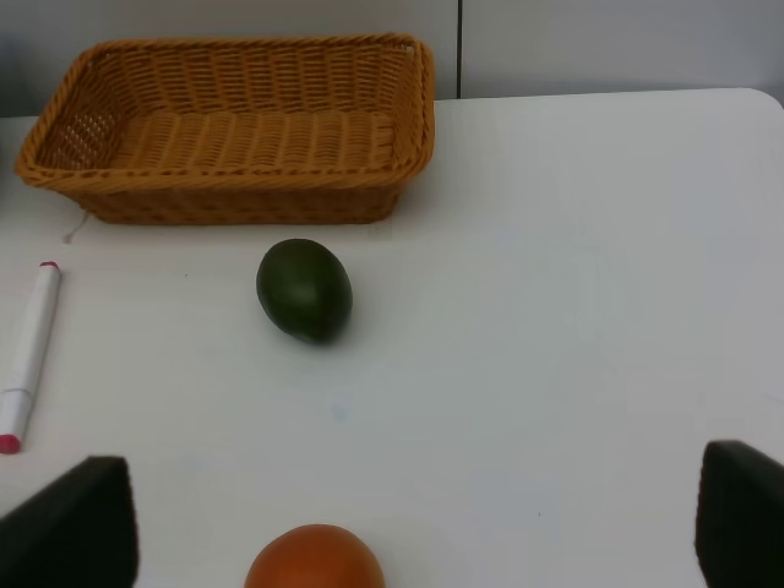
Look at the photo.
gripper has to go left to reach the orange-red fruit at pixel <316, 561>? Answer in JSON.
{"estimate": true}

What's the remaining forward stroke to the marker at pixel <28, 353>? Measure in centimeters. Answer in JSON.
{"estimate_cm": 34.1}

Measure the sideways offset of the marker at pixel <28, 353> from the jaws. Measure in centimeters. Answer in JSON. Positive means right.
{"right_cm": -24.0}

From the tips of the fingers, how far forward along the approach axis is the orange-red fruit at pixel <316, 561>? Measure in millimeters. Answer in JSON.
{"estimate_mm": 166}

